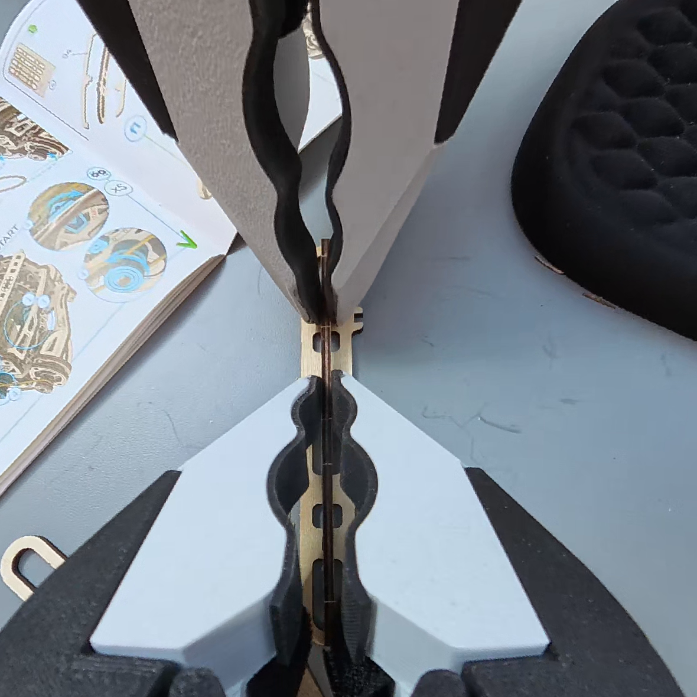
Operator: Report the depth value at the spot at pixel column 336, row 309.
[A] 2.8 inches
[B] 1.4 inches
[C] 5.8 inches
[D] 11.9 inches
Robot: [C] 5.8 inches
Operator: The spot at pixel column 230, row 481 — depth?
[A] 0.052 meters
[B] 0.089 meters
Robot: [B] 0.089 meters
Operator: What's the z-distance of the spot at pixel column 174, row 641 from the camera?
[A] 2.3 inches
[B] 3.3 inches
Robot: [A] 2.3 inches
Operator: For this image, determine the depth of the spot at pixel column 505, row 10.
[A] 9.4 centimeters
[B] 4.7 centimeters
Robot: [A] 9.4 centimeters
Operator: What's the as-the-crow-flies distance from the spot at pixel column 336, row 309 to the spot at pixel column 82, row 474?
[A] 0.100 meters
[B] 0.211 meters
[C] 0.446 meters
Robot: [A] 0.100 meters
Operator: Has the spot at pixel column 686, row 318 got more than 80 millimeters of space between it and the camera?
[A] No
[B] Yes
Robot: [B] Yes
